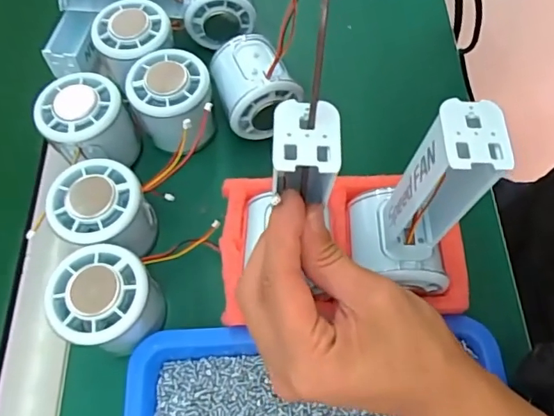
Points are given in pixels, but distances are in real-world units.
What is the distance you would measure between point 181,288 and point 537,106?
2.068ft

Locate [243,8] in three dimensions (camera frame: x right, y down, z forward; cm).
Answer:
(-2.7, -15.8, 38.9)

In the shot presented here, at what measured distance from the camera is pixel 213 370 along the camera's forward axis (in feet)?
0.981

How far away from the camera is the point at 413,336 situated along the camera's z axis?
0.664 ft

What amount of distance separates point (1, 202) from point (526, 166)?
77.85 inches

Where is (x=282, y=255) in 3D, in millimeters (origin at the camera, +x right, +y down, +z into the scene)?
(2, 19, 198)

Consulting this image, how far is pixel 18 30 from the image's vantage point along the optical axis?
6.165 feet

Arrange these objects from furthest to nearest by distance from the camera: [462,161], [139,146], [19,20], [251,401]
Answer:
[19,20] → [139,146] → [251,401] → [462,161]

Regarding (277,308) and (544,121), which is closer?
(277,308)

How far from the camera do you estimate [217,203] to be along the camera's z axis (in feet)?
1.189

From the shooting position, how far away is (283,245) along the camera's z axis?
0.657 feet

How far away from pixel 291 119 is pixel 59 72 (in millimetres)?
268

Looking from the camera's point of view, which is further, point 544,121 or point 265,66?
point 544,121

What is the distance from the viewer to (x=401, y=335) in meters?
0.200

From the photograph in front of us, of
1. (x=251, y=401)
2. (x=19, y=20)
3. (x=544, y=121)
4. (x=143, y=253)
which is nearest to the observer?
(x=251, y=401)

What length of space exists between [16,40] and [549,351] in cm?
211.5

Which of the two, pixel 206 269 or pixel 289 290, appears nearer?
pixel 289 290

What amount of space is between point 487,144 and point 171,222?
228mm

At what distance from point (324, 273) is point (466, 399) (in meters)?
0.078

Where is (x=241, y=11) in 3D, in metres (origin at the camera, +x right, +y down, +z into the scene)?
(-0.028, -0.156, 0.391)

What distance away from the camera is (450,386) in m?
0.203

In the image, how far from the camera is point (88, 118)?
325mm

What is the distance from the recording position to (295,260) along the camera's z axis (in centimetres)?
19.8
